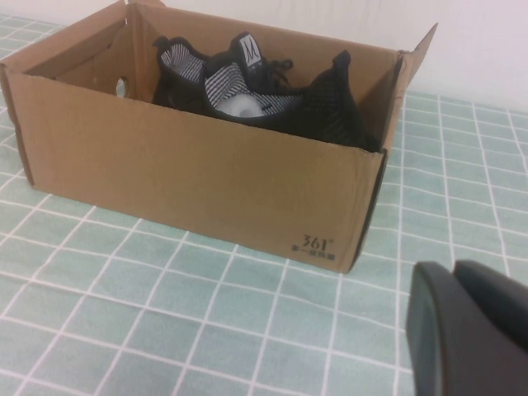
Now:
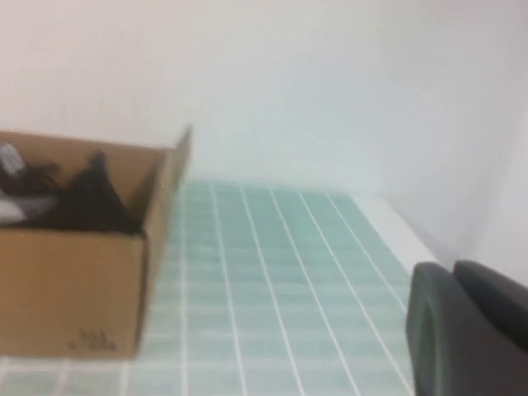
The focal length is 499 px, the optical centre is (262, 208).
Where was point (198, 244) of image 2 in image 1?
[420, 163]
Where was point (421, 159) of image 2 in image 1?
out of view
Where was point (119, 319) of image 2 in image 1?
[342, 233]
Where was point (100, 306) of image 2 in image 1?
[326, 217]
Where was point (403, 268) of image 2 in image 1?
out of view
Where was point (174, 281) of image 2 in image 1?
[392, 200]
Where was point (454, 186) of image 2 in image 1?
out of view
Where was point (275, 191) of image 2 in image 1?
[516, 113]
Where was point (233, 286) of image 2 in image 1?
[456, 217]
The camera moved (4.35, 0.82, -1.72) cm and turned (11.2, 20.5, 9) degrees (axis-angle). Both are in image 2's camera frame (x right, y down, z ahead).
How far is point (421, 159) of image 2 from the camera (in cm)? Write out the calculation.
Same point in image 1: out of view, so can't triangulate
Estimated depth: about 73.6 cm
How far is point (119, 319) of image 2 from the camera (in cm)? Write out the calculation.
Same point in image 1: (342, 233)
Lens distortion: small
Without the rotation = (342, 233) rotated by (-11.2, -20.5, -9) degrees = (172, 335)
Shift in x = 172 - 119 = 53 px
Pixels from centre = 172 - 262 = -90 px
Depth = (focal length * move right - pixels from centre * move ahead) / shift = (499 * 4.35 - (-90) * (-1.72)) / 53 = (2170.65 - 154.8) / 53 = 2015.85 / 53 = 38.0 cm
